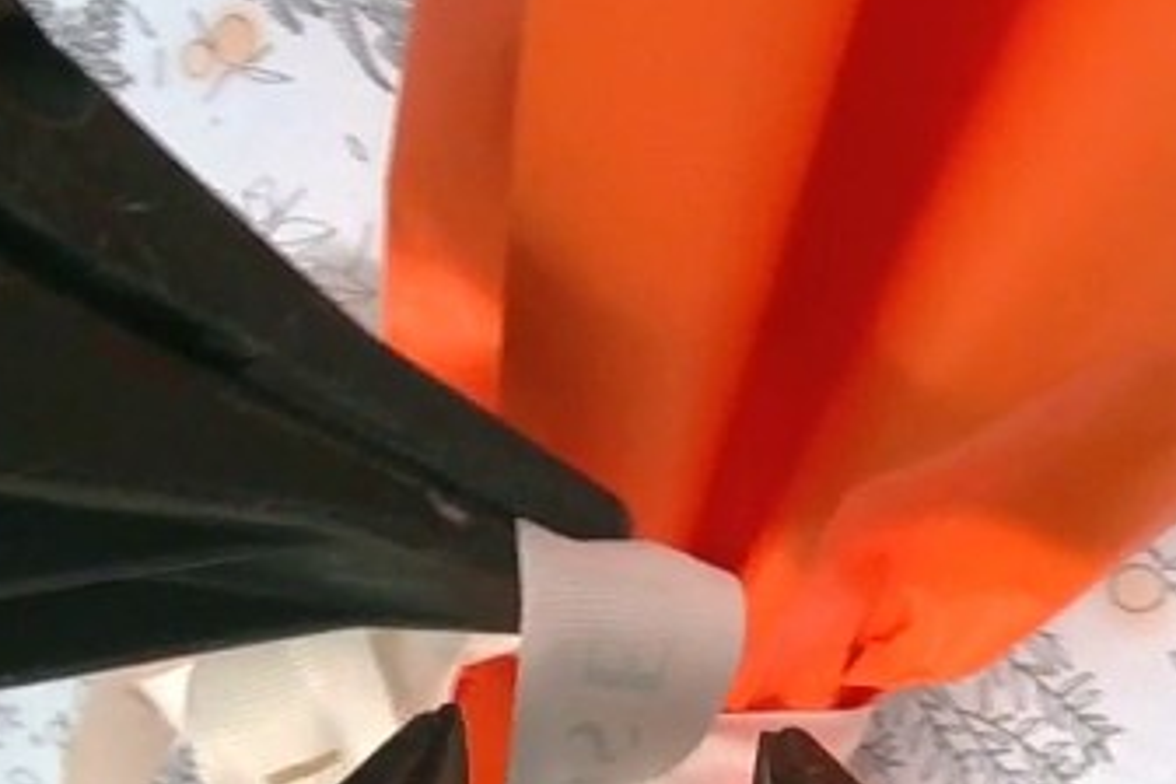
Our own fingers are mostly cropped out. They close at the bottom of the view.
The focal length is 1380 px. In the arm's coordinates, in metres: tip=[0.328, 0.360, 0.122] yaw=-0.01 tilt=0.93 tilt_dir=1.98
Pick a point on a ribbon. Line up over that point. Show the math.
Ribbon: at (624, 670)
Going straight down, the gripper lands at: (606, 752)
Offset right in the image ≈ 0.004 m
Offset up in the image ≈ 0.009 m
Image right, in the arm's axes = (cos(yaw), sin(yaw)) = (cos(-0.01), sin(-0.01)) = (1.000, -0.010)
Image up, in the arm's axes = (-sin(yaw), cos(yaw)) = (0.010, 1.000)
Move = offset right × image right + offset up × image up = 0.004 × (1.000, -0.010) + 0.009 × (0.010, 1.000) = (0.004, 0.009) m
Target = tip + move = (0.328, 0.360) + (0.004, 0.009) = (0.332, 0.369) m
Length of the move = √(0.004² + 0.009²) = 0.010 m
Lined up to begin with (within 0.02 m)? 0.010 < 0.02, so yes
